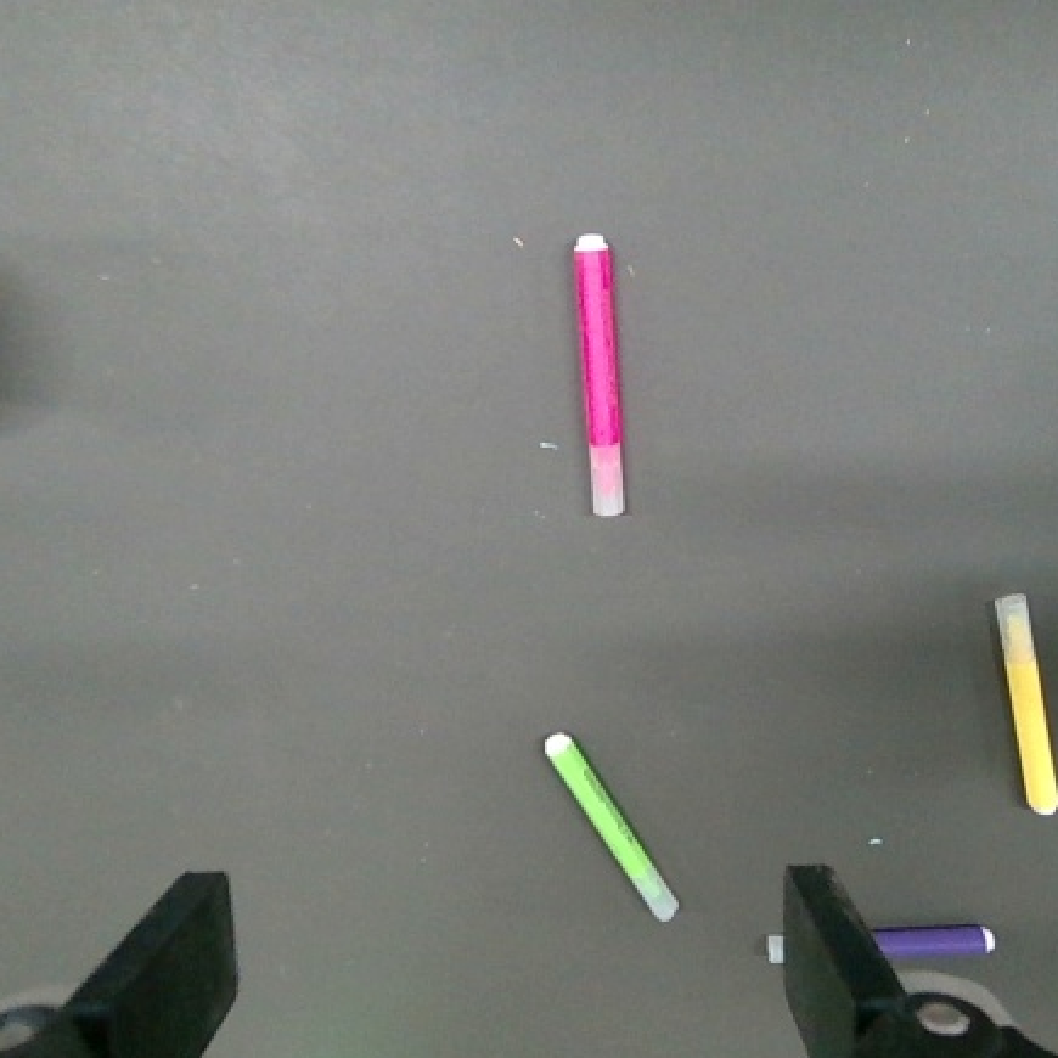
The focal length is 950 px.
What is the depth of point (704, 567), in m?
0.491
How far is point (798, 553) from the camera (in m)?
0.487
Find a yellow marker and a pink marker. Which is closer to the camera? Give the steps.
Yellow marker: pixel (1042, 794), depth ≈ 51.9 cm
Pink marker: pixel (594, 259), depth ≈ 43.3 cm
Compare the depths: 43.3 < 51.9
Closer: pink marker
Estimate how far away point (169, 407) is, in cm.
46.9
